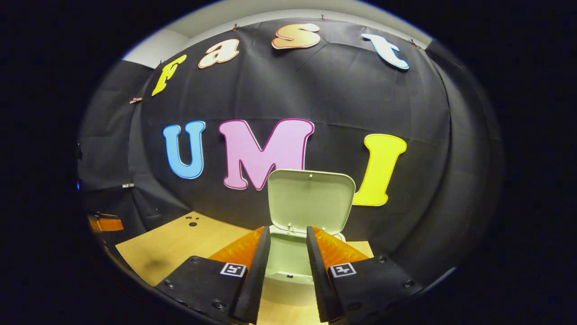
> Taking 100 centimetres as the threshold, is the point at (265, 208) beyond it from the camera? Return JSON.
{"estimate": false}
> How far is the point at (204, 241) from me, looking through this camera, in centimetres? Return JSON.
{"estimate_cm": 53.8}
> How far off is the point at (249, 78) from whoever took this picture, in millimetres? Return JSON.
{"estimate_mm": 420}
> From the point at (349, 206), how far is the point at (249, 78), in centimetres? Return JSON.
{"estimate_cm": 54.4}
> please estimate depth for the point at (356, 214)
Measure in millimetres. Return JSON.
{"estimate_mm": 489}
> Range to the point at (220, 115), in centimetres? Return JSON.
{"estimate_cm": 47.9}
